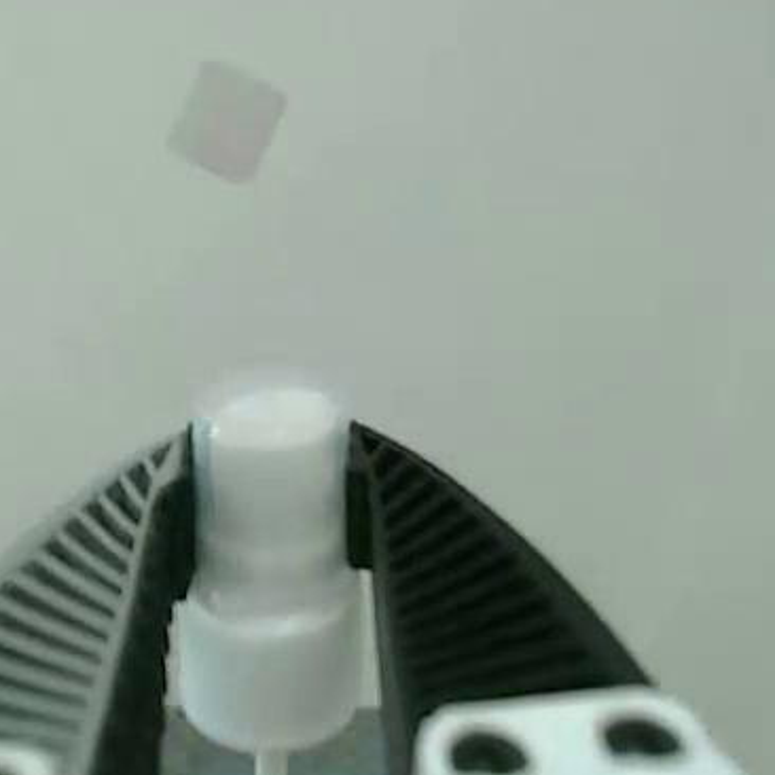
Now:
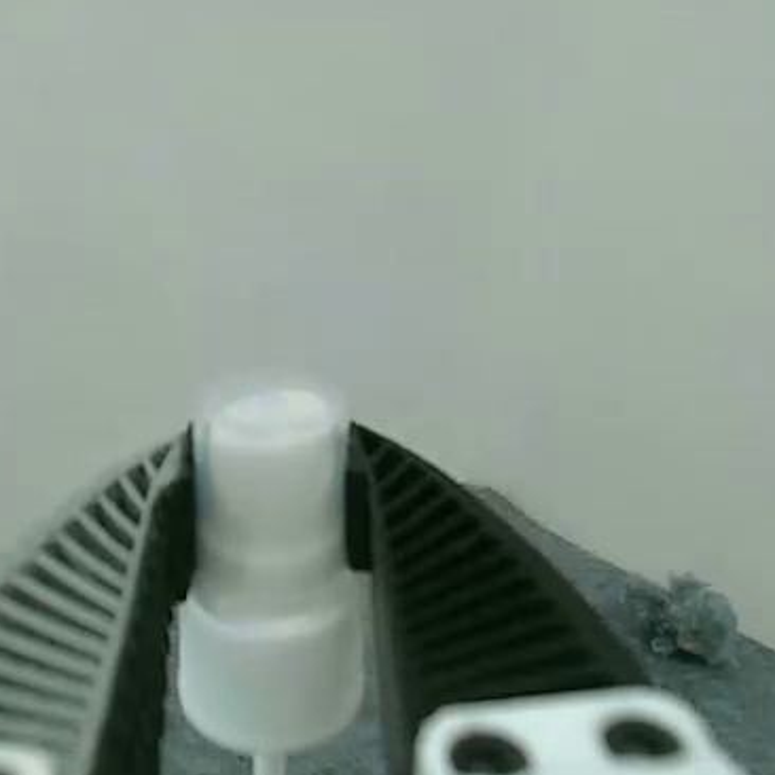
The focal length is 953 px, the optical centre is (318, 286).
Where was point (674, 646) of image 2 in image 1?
out of view
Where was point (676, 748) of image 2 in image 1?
on the gripper
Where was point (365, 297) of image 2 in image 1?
[535, 509]
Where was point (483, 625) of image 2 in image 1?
on the gripper
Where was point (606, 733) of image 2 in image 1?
on the gripper
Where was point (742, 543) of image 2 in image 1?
out of view
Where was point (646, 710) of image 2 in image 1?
on the gripper
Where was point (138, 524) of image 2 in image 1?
on the gripper
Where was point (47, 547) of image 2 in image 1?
on the gripper
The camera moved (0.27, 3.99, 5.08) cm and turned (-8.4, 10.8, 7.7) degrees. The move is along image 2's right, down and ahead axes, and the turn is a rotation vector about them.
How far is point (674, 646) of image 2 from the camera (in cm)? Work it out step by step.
Match in image 1: out of view, so can't triangulate
Estimated depth: about 63.1 cm
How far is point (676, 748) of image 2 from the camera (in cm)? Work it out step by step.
Match in image 1: it moves with the camera, so can't triangulate
Estimated depth: about 7.2 cm
